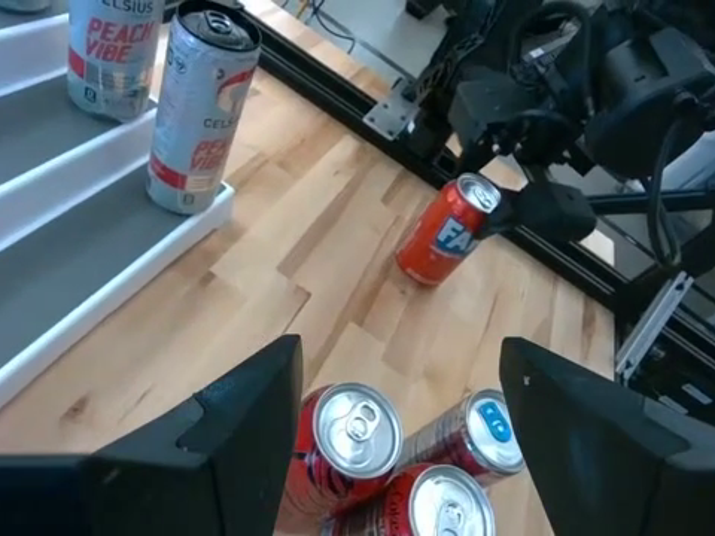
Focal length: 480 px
finger alignment to the grey-and-red slim can @ (x=213, y=51) - 3.9 inches to the left, 3.3 inches up.
the red can @ (x=438, y=244) forward offset from the gripper tips along the tool axis - 14.3 inches.
forward gripper travel left to the grey-and-red slim can @ (x=213, y=51) - 8.9 inches.
left or right from the gripper to the red can @ (x=438, y=244) - Right.
